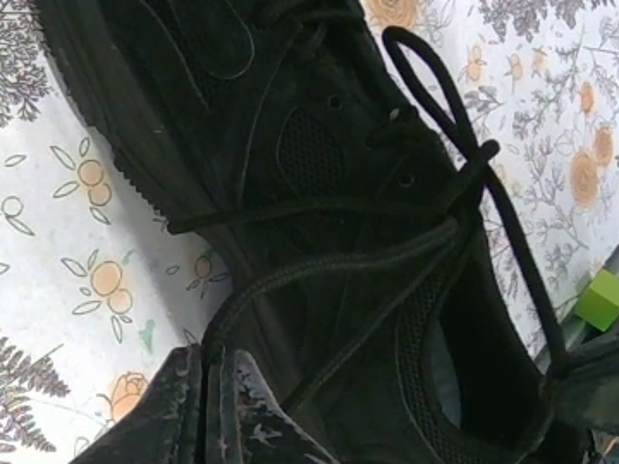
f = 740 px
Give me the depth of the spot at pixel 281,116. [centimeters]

Its depth is about 21.5 centimeters.

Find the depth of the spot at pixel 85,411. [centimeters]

The camera is 24.2 centimeters from the spot at pixel 85,411.

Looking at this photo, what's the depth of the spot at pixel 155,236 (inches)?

It's roughly 10.5 inches from the lens.

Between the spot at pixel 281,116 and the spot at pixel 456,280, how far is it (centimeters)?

approx 7.3 centimeters

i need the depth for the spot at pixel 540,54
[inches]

Close to 19.1 inches.

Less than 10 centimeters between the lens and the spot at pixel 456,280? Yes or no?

no

